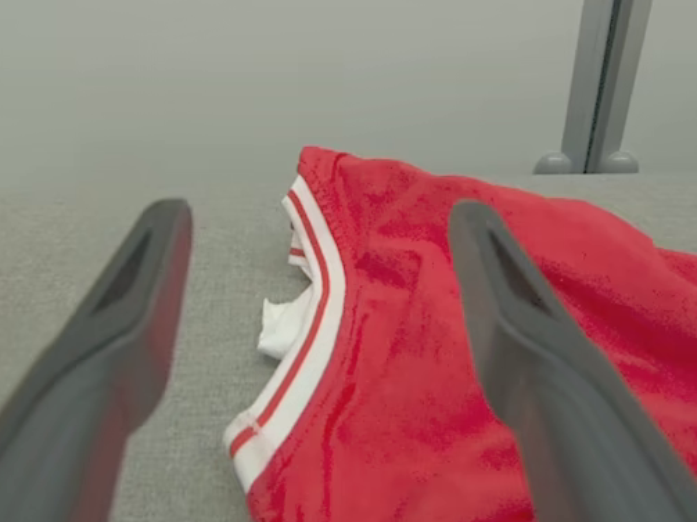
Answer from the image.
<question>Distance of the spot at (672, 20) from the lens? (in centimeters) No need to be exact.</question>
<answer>64 centimeters</answer>
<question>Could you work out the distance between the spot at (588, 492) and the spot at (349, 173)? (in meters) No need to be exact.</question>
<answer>0.26 meters</answer>
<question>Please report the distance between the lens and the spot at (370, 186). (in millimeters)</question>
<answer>318 millimeters</answer>
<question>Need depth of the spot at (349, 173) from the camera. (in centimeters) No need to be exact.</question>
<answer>32 centimeters</answer>
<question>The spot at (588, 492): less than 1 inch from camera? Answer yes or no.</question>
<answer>No</answer>
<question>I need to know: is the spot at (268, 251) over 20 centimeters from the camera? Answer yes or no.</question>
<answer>Yes</answer>
